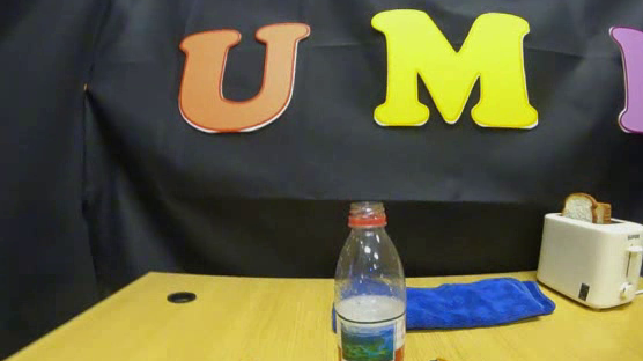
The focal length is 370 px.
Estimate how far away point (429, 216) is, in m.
0.683
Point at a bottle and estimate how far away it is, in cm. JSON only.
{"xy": [369, 269], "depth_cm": 27.0}
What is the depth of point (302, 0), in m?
0.694
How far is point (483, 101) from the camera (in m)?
0.665
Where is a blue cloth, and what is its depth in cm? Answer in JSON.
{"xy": [497, 300], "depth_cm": 52.0}
